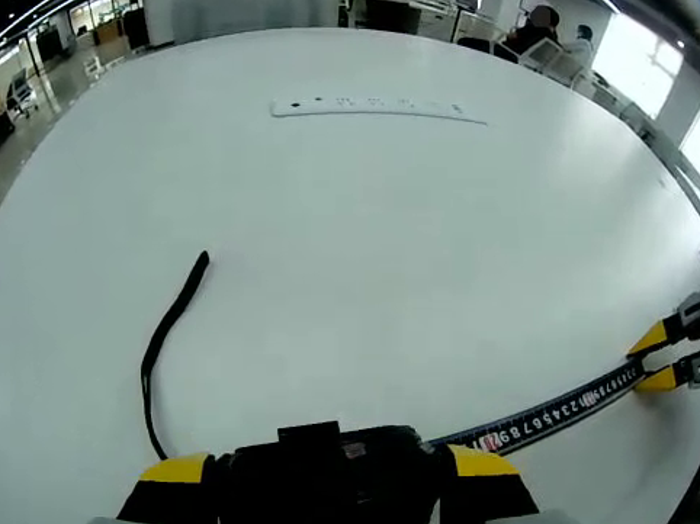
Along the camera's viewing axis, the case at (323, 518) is six centimetres out.
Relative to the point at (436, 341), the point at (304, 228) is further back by four centimetres.
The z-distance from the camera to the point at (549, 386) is eighteen centimetres.
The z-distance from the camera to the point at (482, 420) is sixteen centimetres.
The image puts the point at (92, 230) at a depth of twenty-one centimetres.
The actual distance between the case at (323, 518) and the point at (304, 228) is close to twenty centimetres.
